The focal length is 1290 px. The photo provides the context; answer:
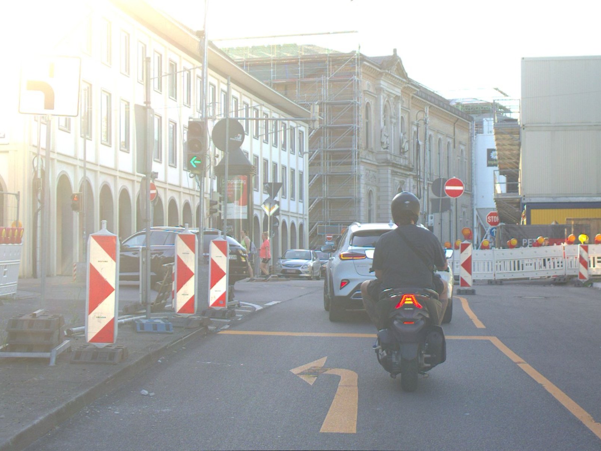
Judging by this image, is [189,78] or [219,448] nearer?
[219,448]

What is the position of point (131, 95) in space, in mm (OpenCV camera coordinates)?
(-7010, -5362, 53372)

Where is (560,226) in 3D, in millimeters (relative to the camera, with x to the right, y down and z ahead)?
(8903, 16, 44092)

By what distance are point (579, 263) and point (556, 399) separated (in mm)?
29310

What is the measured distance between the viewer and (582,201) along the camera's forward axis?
175ft

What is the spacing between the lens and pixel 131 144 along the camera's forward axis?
175 ft

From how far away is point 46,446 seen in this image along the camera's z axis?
27.2 feet

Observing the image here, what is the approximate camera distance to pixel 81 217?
155 feet

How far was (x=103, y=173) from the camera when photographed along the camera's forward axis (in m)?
49.8

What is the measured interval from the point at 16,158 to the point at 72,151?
3.79 m

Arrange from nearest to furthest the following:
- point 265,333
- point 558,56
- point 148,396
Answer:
point 148,396 → point 265,333 → point 558,56

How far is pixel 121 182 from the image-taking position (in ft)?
171

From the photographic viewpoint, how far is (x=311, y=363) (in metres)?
13.4

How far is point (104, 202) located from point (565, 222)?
17628 mm

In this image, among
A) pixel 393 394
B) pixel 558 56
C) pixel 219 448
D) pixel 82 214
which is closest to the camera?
pixel 219 448

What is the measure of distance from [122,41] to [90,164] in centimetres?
703

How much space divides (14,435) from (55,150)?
3624 centimetres

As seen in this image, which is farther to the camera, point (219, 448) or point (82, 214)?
point (82, 214)

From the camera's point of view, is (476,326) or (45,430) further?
(476,326)

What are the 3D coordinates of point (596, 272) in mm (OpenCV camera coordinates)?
(8779, 1372, 38169)

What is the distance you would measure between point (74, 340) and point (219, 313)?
219 inches

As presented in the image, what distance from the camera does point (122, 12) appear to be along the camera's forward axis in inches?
2060

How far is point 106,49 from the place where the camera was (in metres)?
50.1
